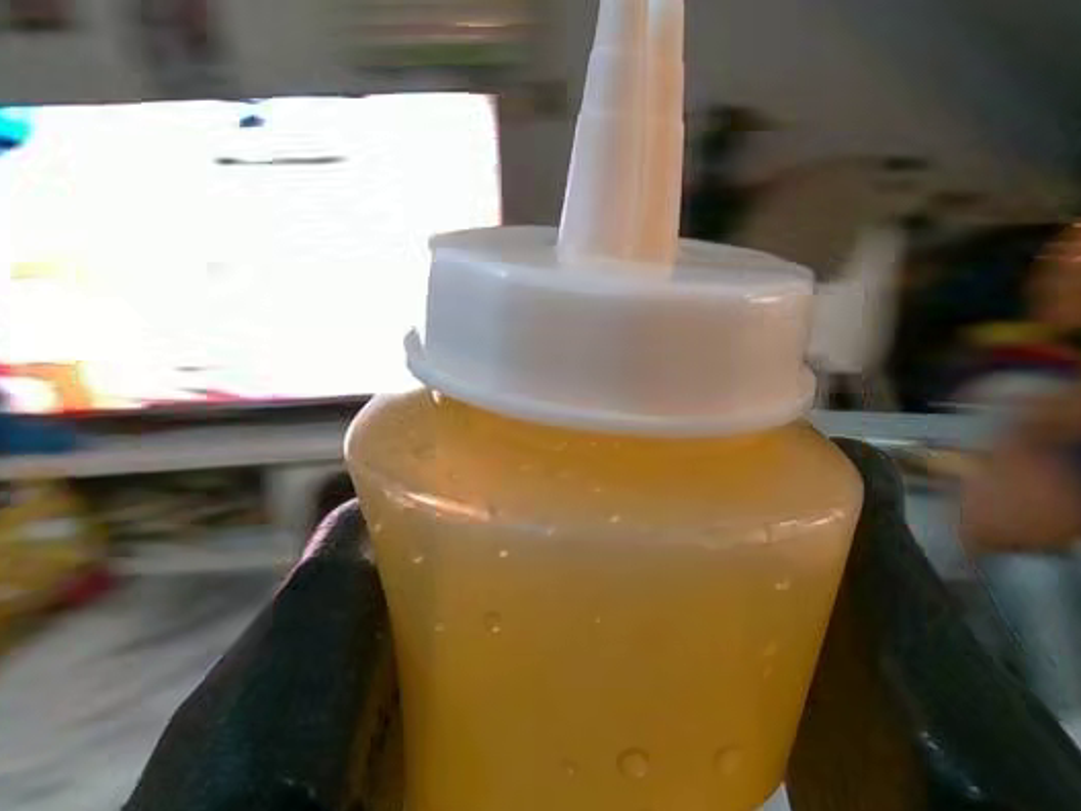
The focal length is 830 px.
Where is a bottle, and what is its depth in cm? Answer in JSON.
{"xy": [609, 510], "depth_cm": 6.0}
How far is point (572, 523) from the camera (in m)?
0.059
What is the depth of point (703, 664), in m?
0.064
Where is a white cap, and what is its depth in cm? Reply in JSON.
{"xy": [609, 326], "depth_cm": 5.9}
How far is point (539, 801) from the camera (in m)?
0.070
